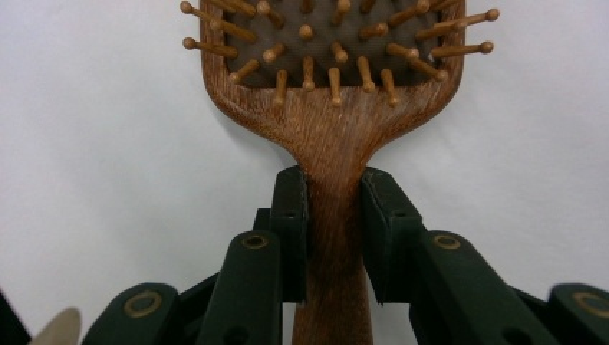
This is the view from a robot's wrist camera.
(1) I'd like the distance from the camera to the surface at 325,318. (in m) Reply in plain English.
Solution: It's roughly 0.09 meters from the lens.
(2) What distance is there between the surface at 286,164 and the surface at 398,278, in m? Reply in plain English.
Solution: Somewhere around 0.06 meters.
(3) Okay, how far behind the surface at 398,278 does the surface at 211,193 sit, in m? Reply in plain English.
Solution: Something like 0.04 meters.
